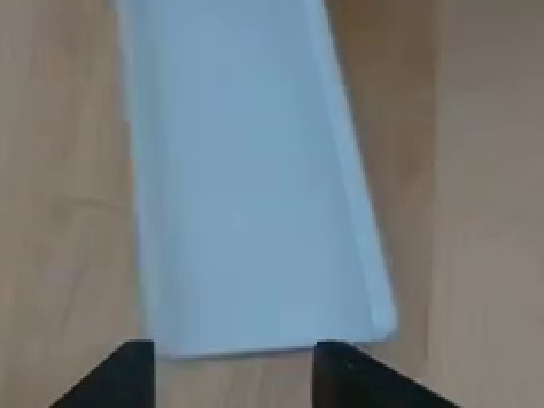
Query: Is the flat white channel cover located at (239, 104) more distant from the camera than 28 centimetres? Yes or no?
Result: no
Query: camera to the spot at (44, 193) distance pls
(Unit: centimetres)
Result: roughly 16.6 centimetres
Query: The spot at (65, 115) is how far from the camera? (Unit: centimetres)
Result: roughly 17.6 centimetres
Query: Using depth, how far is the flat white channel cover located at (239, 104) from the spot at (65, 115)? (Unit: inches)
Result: roughly 1.7 inches
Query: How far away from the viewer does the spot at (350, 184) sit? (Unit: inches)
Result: roughly 7.1 inches
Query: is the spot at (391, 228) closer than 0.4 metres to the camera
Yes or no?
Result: yes
